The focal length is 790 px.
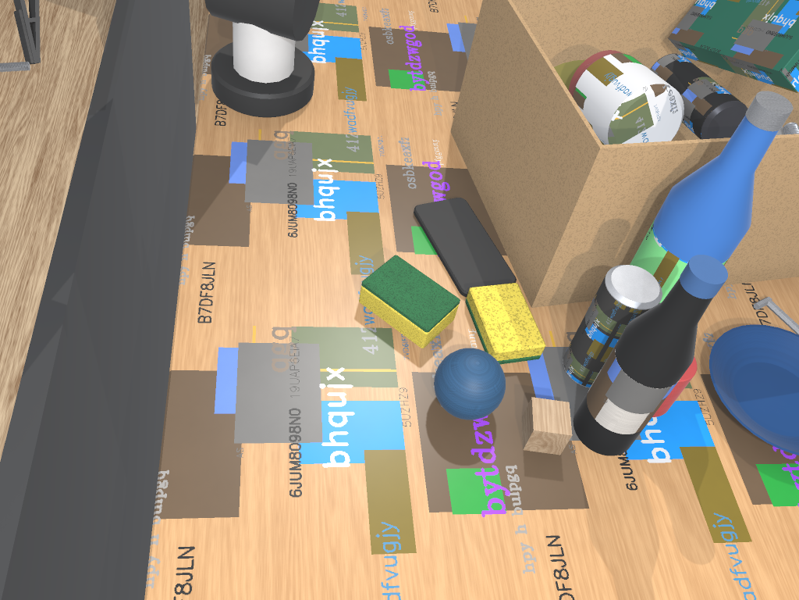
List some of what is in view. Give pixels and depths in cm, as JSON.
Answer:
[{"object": "sponge", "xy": [505, 323], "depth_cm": 80.4}]

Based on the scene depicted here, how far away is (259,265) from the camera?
2.746ft

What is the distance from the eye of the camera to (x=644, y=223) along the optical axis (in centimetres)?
79.0

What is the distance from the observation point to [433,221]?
0.908 meters

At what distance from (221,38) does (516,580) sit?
813mm

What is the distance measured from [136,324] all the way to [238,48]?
14.09 inches

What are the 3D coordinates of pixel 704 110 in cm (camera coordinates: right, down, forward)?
(31.6, -19.6, 81.7)

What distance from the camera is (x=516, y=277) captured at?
88.1 centimetres

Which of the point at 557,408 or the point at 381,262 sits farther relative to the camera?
the point at 381,262

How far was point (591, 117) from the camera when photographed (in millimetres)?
844

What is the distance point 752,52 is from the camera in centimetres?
85.1

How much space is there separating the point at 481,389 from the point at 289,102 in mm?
481

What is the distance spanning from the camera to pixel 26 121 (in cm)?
210.1

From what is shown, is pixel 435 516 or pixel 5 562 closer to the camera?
pixel 5 562

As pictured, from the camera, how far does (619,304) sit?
701mm

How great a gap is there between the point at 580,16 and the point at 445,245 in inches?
12.83

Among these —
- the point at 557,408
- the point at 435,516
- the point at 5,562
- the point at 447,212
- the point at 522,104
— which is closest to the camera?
the point at 5,562

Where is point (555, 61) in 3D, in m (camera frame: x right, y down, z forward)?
(0.195, -0.297, 0.983)
